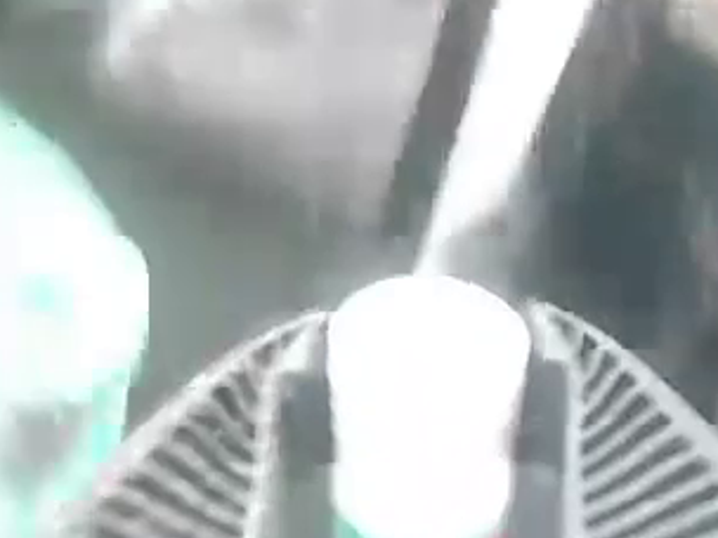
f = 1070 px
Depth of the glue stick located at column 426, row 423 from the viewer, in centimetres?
I'd estimate 11.5 cm.
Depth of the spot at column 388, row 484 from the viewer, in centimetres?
I'd estimate 12.1 cm.
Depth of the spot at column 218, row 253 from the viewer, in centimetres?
I'd estimate 57.8 cm.
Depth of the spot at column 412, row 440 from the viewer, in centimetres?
I'd estimate 11.7 cm.
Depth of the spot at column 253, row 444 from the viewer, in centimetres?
I'd estimate 10.3 cm.
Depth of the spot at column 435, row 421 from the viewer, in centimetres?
I'd estimate 11.5 cm.
